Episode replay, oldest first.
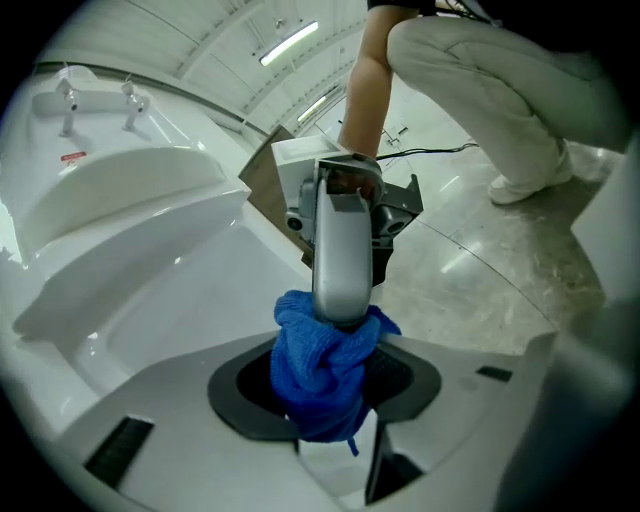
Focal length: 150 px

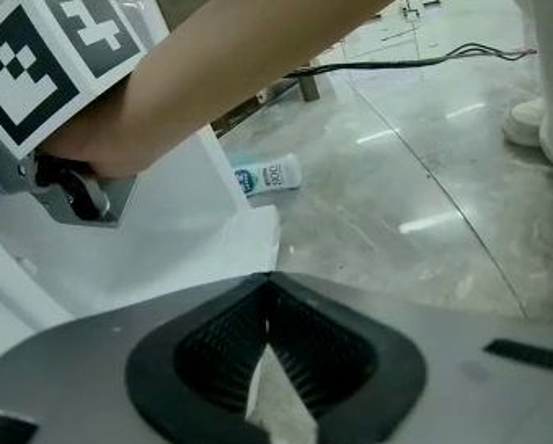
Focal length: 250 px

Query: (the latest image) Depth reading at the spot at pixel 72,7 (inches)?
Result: 2.5
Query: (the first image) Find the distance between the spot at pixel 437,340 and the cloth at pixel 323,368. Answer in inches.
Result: 10.3
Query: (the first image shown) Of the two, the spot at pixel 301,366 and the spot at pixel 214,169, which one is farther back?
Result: spot at pixel 214,169
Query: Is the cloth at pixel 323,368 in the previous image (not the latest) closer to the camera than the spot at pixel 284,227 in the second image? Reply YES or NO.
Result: YES
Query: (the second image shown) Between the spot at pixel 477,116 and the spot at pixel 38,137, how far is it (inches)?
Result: 26.3
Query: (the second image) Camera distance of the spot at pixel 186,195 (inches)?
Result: 12.4
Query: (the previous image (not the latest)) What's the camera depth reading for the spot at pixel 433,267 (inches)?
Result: 12.7
